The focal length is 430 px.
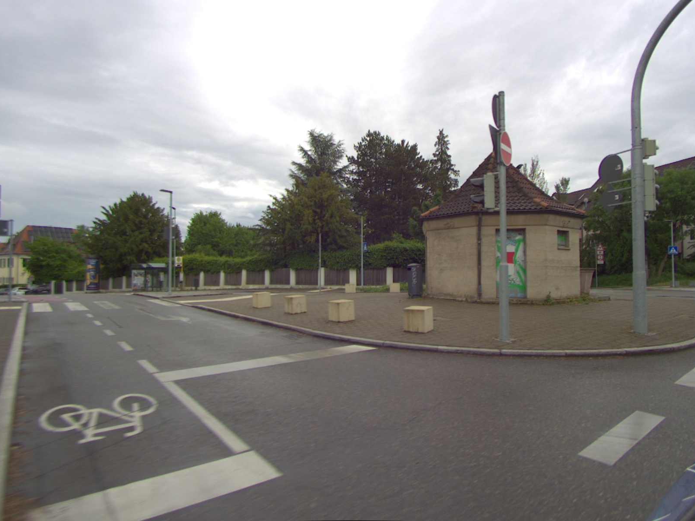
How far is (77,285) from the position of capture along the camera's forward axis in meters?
56.6

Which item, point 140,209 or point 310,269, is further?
point 140,209

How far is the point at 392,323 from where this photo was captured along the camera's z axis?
923 centimetres

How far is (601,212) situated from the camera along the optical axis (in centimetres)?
4684

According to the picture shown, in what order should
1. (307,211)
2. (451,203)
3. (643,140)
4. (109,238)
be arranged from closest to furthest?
(643,140) < (451,203) < (307,211) < (109,238)

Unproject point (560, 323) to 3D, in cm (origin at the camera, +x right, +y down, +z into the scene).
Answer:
(445, 126, 895)

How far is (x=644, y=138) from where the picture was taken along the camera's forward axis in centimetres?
817

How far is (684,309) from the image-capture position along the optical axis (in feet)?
36.8

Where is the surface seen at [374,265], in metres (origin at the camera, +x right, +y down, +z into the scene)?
(2.03, 0.34, 32.49)

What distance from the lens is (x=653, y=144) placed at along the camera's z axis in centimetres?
831

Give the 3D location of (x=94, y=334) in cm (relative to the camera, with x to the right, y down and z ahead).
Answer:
(-522, 146, 900)

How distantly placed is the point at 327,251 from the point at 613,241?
33.0 metres

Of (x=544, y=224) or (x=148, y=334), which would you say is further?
(x=544, y=224)

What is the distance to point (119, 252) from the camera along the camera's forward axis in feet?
154

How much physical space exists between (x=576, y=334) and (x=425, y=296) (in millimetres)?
6035

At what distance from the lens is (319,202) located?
35.0 meters

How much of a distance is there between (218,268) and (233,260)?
6.46 ft

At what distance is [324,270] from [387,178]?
16390 millimetres

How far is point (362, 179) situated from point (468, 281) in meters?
41.3

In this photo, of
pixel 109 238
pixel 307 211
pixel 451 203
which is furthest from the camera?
pixel 109 238

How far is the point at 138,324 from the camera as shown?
1056 cm

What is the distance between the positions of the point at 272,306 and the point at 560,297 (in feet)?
28.2
